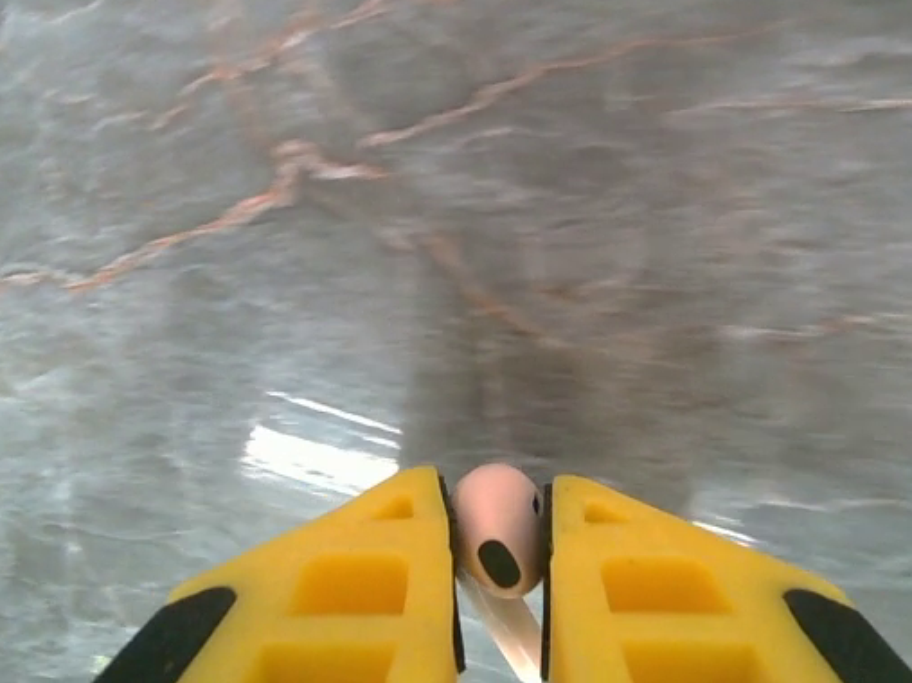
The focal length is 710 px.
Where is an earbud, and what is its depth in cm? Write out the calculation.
Location: (493, 496)
Endpoints: (495, 464), (499, 595)
Apparent span = sqrt((499 - 495)**2 + (595 - 464)**2) = 131 px
Actual span ~ 1.6 cm
Distance from the camera = focal length * actual span / apparent span = 710 * 1.6 / 131 = 8.7 cm
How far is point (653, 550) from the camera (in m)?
0.070
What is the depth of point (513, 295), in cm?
9.9
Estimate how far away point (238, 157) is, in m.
0.100
